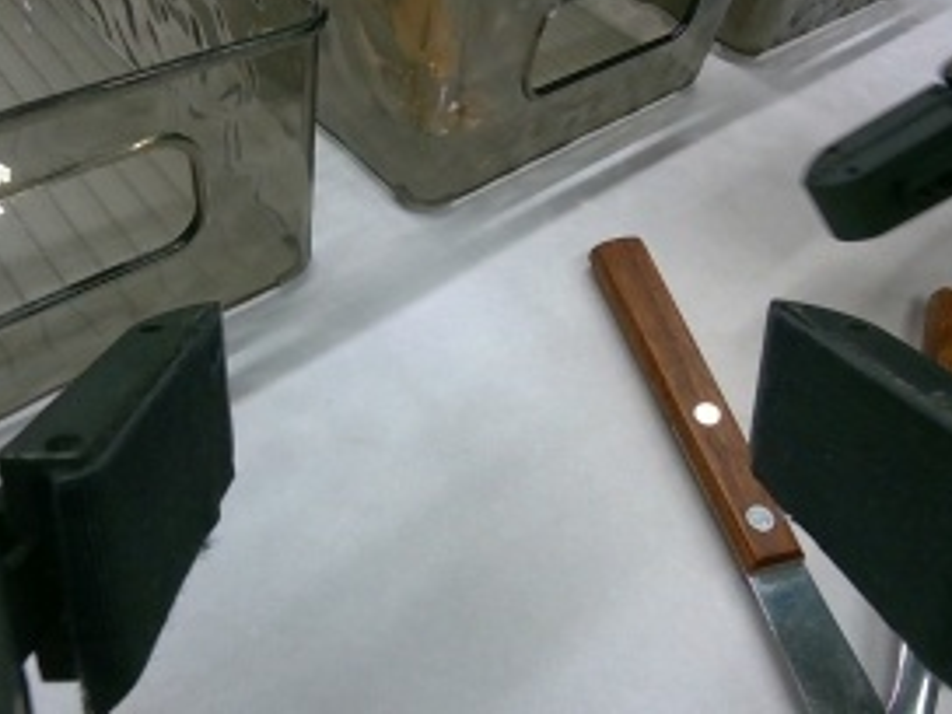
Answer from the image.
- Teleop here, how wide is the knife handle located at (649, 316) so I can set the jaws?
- approx. 0.6 in
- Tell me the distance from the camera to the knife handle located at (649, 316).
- approx. 8.0 in
